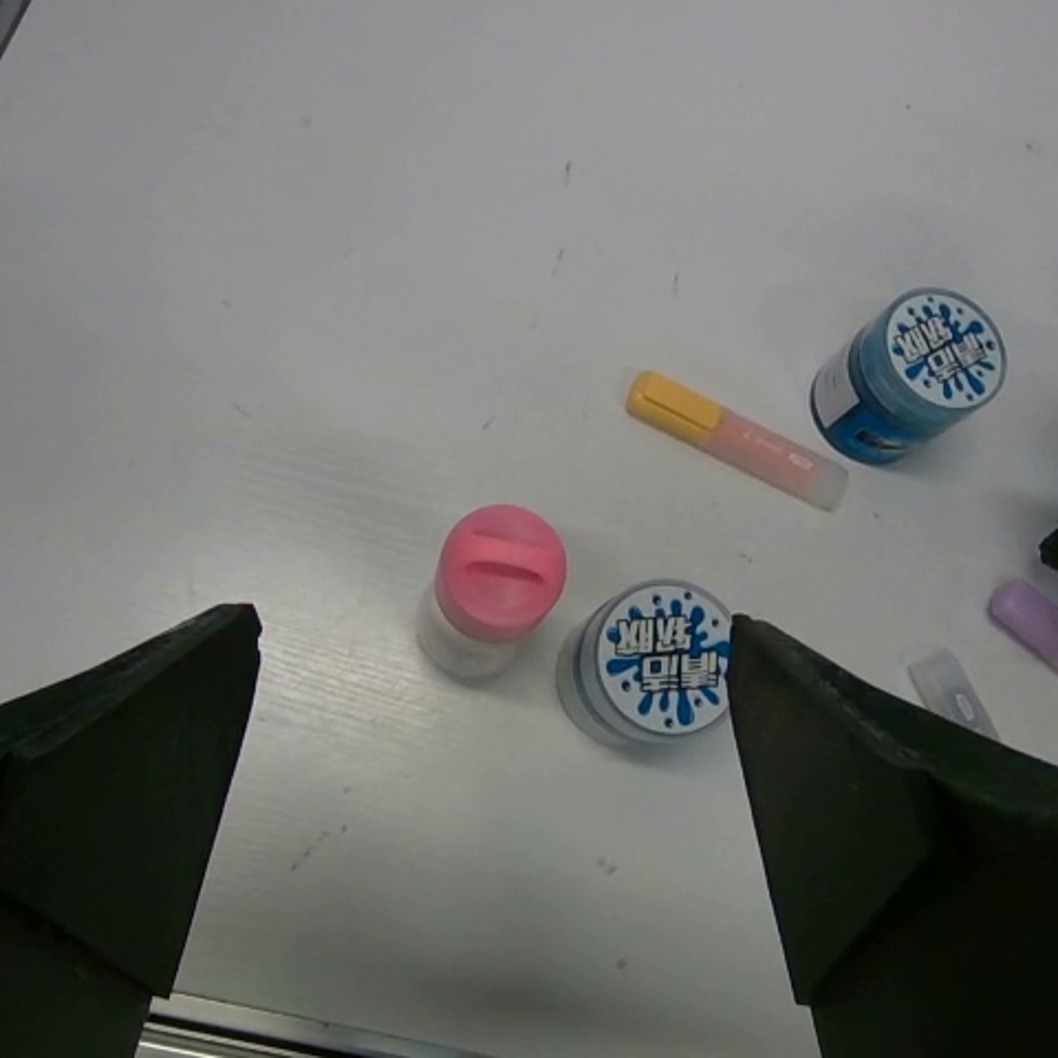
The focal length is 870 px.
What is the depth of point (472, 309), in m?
0.44
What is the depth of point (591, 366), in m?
0.44
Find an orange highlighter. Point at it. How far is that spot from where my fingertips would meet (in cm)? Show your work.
Where the fingertips would meet: at (487, 633), depth ≈ 14.9 cm
Orange highlighter: at (657, 402), depth ≈ 42.5 cm
Ahead = object depth - fingertip depth = 42.5 - 14.9 = 27.6 cm
Right of the fingertips ≈ 7.2 cm
Down from the fingertips ≈ -8.3 cm
Total distance = √(ahead² + right² + down²) = √(27.6² + 7.2² + (-8.3)²) = 29.7 cm
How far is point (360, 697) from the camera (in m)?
0.38
